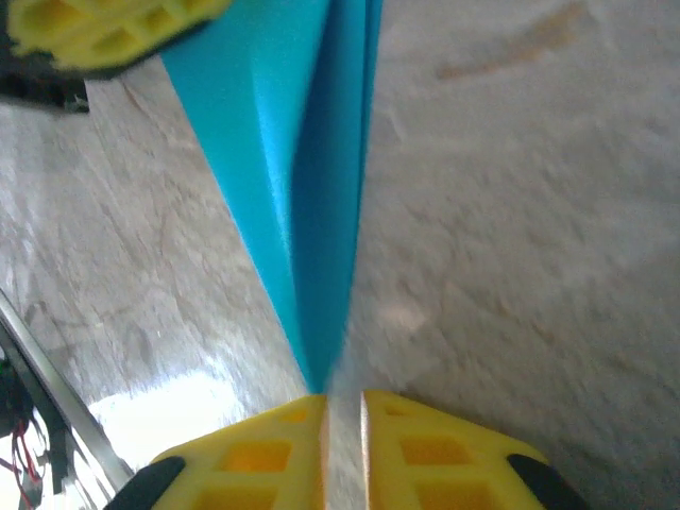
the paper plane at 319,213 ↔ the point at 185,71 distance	66 mm
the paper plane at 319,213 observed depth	93 mm
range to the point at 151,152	148 mm
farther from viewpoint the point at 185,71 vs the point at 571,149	the point at 185,71
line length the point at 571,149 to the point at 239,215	82 mm
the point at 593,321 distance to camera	63 mm
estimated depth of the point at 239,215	114 mm
